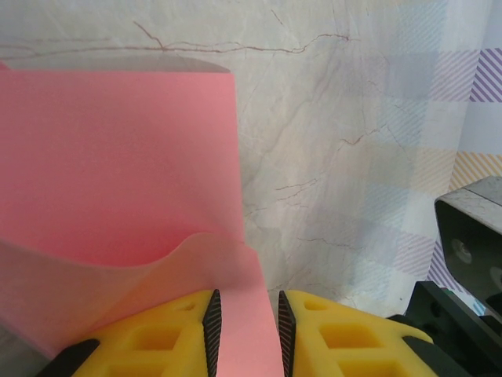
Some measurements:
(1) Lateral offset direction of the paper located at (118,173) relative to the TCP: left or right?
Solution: Pretty sure it's left.
